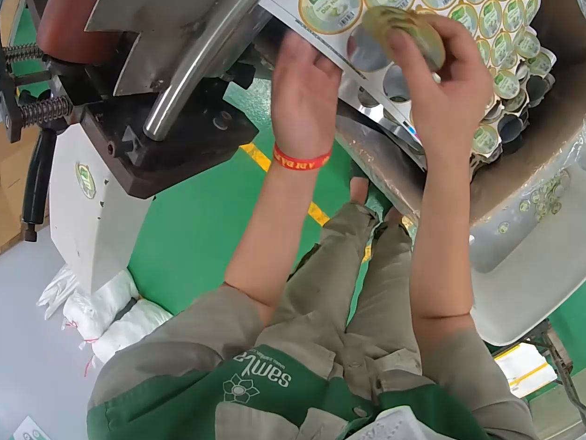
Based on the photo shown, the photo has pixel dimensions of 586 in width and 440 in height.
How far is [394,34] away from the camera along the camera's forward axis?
16.7 centimetres

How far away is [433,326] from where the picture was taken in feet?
1.079

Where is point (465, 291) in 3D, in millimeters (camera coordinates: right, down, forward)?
(202, 87, 290)

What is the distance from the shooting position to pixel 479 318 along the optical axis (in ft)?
2.935

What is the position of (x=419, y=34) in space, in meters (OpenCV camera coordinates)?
(0.086, -0.132, 0.158)

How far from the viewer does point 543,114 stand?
15.61 inches

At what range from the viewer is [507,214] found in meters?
0.960

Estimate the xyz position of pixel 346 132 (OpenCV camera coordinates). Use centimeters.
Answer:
(8.4, -14.1, 44.4)

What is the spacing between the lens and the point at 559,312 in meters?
1.031

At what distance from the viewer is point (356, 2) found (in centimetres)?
19.3

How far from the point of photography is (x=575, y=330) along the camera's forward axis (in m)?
0.950

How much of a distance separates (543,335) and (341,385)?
1380mm

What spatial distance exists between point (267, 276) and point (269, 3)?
0.285 metres

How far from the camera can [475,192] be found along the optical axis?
0.470m

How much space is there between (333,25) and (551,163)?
40.8 cm
